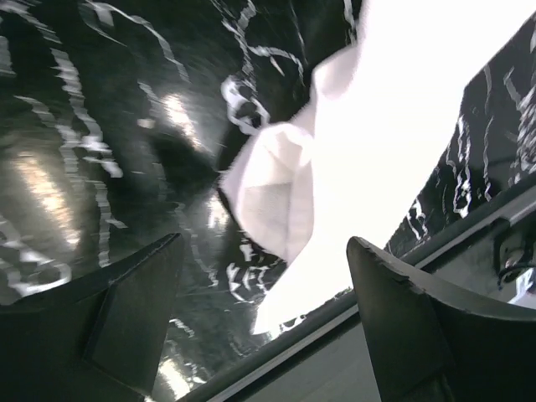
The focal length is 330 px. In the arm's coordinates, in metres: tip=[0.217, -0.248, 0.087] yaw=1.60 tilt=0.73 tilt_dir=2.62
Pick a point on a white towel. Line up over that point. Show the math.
White towel: at (354, 129)
Going straight down, the gripper lands at: (215, 204)
Offset right in the image ≈ 0.085 m
Offset up in the image ≈ 0.050 m
Image right, in the arm's axes = (cos(yaw), sin(yaw)) = (cos(1.60), sin(1.60)) = (-0.029, 1.000)
Image up, in the arm's axes = (-sin(yaw), cos(yaw)) = (-1.000, -0.029)
Move = offset right * image right + offset up * image up = 0.085 * (-0.029, 1.000) + 0.050 * (-1.000, -0.029) = (-0.052, 0.084) m
Target = tip + move = (0.217, -0.248) + (-0.052, 0.084) = (0.165, -0.164) m
Distance to move = sqrt((-0.052)^2 + 0.084^2) = 0.099 m
Lined up before the move (within 0.02 m)? 0.099 >= 0.02, so no
